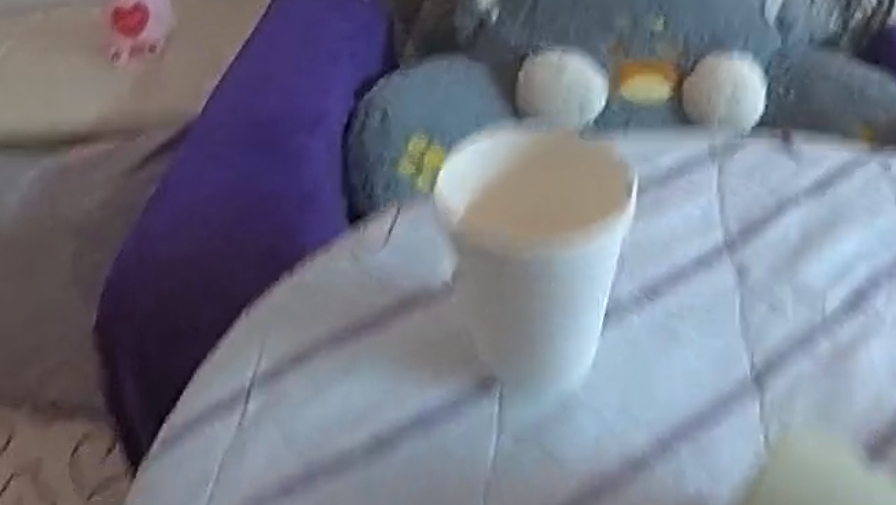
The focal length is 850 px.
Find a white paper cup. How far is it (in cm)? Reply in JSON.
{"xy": [536, 207], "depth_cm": 33.2}
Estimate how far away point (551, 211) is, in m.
0.329
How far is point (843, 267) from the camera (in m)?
0.409
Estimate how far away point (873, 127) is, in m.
0.844
